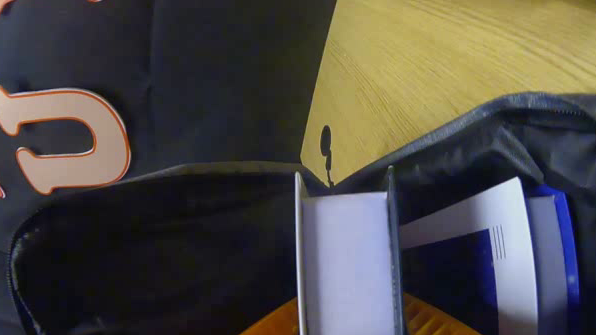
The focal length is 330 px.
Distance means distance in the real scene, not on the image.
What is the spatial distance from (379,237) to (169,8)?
0.50m

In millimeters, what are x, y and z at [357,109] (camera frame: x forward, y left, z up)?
(417, -79, 89)

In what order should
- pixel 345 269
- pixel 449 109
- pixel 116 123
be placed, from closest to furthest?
pixel 345 269
pixel 449 109
pixel 116 123

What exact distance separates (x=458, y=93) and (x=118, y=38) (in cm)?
50.3

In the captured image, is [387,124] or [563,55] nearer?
[563,55]

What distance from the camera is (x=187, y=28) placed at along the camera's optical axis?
0.46 m

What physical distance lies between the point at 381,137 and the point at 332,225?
0.25m

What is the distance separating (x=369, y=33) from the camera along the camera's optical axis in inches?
14.86

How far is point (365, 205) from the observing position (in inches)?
4.88

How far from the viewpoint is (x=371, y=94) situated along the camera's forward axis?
0.38 m

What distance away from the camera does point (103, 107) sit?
0.50m

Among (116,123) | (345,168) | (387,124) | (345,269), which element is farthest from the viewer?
(116,123)

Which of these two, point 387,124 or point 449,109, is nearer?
point 449,109

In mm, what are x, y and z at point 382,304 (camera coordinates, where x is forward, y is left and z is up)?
(106, -30, -58)

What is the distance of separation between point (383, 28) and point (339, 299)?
346mm

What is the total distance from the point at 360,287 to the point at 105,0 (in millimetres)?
548

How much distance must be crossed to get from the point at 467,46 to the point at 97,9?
20.49 inches

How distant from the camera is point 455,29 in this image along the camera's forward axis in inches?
8.46

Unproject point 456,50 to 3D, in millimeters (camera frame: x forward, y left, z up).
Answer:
(218, -124, 108)

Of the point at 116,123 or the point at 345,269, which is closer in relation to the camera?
the point at 345,269

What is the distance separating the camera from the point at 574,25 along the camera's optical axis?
0.353ft

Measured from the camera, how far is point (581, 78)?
4.41 inches

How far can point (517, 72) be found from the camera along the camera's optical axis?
0.522 ft
